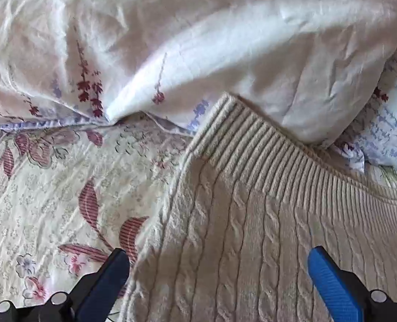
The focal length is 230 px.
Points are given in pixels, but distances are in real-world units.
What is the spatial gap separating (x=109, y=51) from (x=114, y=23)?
2.0 centimetres

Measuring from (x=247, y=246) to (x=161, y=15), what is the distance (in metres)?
0.150

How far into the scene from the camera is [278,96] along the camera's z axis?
5.79 inches

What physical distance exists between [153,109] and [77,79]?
6.3cm

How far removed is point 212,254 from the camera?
12.7cm

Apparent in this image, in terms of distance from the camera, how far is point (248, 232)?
0.141m

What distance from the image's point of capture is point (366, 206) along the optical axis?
0.631ft

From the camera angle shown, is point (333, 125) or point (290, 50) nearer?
point (290, 50)

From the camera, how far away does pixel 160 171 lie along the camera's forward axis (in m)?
0.184

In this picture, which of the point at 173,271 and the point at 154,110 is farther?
the point at 154,110

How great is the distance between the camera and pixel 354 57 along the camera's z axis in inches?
4.86

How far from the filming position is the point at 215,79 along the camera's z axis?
0.447 feet

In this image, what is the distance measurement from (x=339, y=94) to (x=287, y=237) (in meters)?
0.115

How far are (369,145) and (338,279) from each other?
21.7cm

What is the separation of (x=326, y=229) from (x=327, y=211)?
21 mm

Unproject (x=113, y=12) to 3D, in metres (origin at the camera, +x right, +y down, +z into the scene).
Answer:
(-0.050, -0.087, 0.104)

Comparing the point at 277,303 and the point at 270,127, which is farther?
the point at 270,127

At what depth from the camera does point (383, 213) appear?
196 millimetres

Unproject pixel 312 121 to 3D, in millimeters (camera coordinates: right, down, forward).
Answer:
(88, -33, 162)

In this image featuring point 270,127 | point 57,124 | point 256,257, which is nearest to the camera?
point 256,257

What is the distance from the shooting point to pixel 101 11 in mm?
102

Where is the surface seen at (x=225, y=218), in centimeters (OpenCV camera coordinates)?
(1.7, 3.7, 14.3)

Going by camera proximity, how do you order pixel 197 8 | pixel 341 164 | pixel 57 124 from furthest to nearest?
pixel 341 164
pixel 57 124
pixel 197 8
